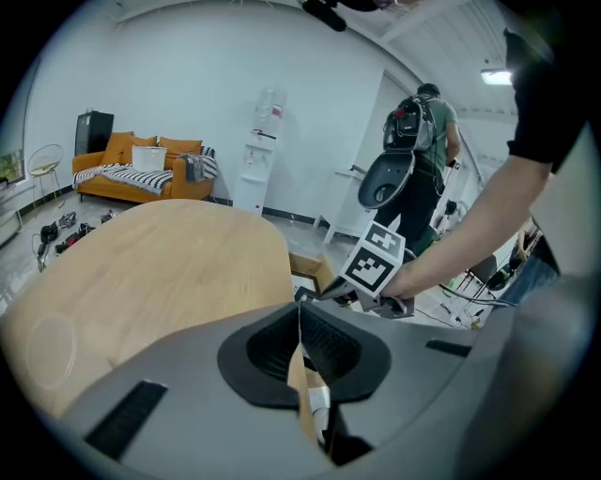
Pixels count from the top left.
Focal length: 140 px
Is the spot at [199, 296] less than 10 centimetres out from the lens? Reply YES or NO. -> NO
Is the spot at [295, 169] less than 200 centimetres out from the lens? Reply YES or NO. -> YES
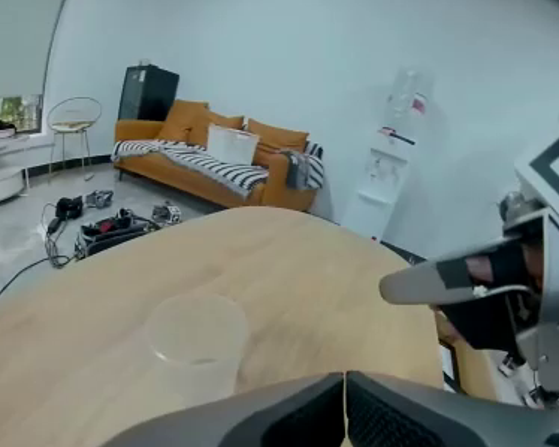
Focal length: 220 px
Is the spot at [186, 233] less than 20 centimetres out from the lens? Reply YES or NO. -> NO
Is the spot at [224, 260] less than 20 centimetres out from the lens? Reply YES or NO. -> NO
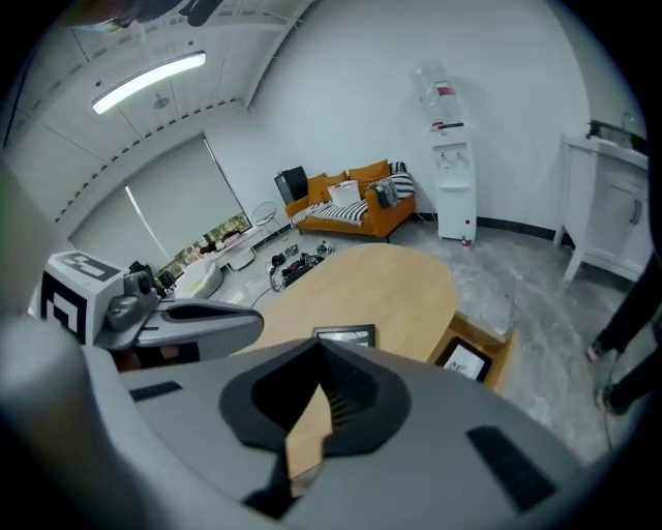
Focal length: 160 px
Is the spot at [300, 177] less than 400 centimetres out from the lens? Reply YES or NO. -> YES
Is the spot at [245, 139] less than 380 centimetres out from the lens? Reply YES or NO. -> YES
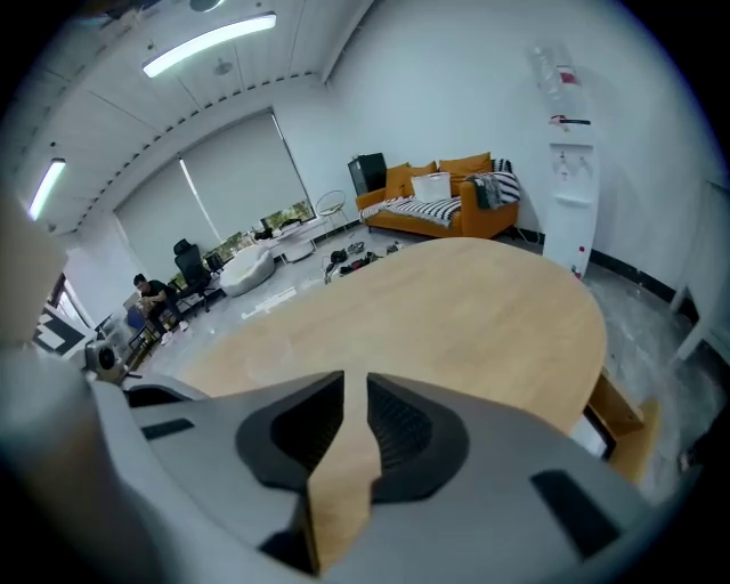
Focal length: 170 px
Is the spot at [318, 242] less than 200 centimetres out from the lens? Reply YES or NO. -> NO
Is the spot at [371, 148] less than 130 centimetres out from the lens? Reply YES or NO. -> NO
